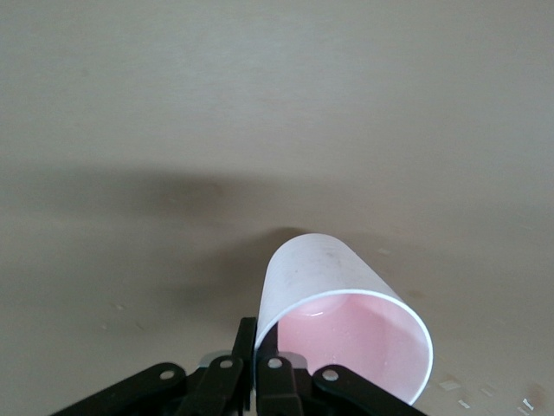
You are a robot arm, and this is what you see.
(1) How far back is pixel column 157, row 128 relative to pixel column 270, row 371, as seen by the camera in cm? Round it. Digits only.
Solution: 10
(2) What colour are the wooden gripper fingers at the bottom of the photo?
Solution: They're black, but don't look wooden.
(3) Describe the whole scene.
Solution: A cup, white outside and pink inside, is tilted with its open end toward the lower right. Black gripper parts with round silver-coloured fasteners are at its rim. Behind it is a plain greyish-beige surface with soft shadows and a few small pale bits at the lower right.
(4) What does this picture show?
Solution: It shows a black gripper at the rim of a white cup with a pink interior, against a plain greyish-beige surface.
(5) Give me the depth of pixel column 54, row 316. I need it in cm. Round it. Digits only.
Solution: 23
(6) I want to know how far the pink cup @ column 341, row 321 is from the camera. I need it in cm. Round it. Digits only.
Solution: 20
